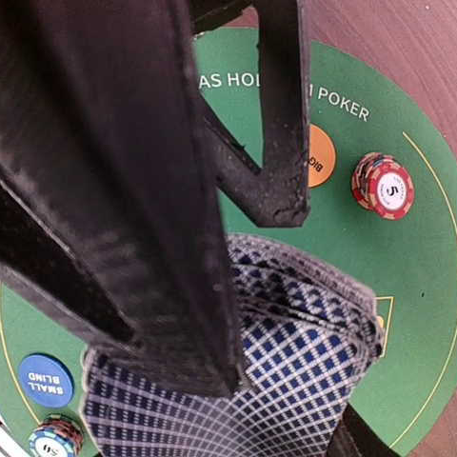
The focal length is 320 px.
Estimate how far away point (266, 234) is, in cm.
23.1
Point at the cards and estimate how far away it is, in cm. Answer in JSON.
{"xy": [297, 371], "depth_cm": 5.9}
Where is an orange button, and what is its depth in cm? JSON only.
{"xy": [320, 155], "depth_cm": 23.2}
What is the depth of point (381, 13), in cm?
24.8
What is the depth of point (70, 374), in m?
0.21
